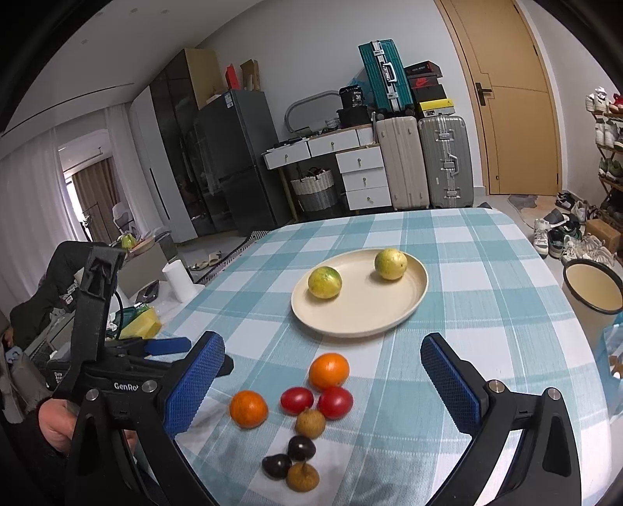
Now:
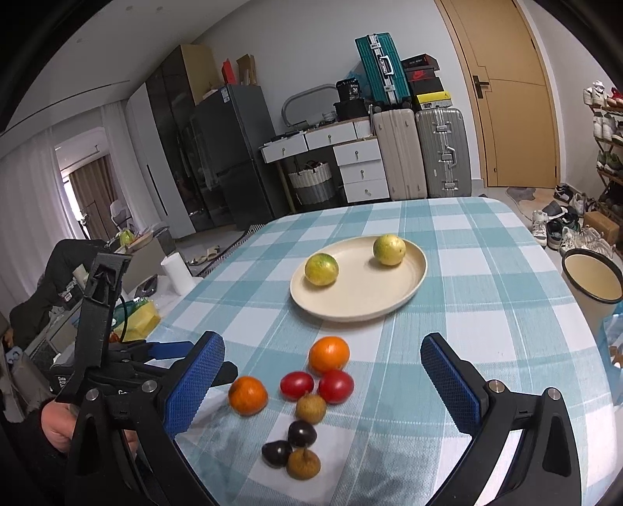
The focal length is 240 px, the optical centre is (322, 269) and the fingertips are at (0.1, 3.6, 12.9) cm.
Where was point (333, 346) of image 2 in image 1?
[333, 364]
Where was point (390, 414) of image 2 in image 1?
[388, 429]
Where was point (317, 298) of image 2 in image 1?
[318, 312]
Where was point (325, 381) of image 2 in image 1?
[325, 397]
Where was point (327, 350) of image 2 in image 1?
[327, 367]
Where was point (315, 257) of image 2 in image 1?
[321, 270]
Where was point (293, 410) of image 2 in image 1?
[293, 425]
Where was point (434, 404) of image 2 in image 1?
[432, 420]
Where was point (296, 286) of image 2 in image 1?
[297, 299]
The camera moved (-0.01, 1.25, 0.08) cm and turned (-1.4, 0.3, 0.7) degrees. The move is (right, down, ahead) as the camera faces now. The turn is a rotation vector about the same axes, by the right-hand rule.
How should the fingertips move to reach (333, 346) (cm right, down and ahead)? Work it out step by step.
In image 1: (333, 364)
Lens distortion: too large to triangulate
Estimated depth ≈ 22.3 cm
Right of the camera ≈ 1.0 cm
Down from the camera ≈ 7.5 cm
From the fingertips = (right, down, depth) - fingertips = (1.0, 7.5, 22.3) - (0.1, 3.6, 12.9) = (0.9, 3.9, 9.4) cm
If I closed now, would that point be between the fingertips? no
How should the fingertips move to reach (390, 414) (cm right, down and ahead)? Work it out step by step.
In image 1: (388, 429)
Lens distortion: too large to triangulate
Estimated depth ≈ 18.3 cm
Right of the camera ≈ 6.2 cm
Down from the camera ≈ 13.1 cm
From the fingertips = (right, down, depth) - fingertips = (6.2, 13.1, 18.3) - (0.1, 3.6, 12.9) = (6.1, 9.5, 5.4) cm
If I closed now, would that point be between the fingertips? no
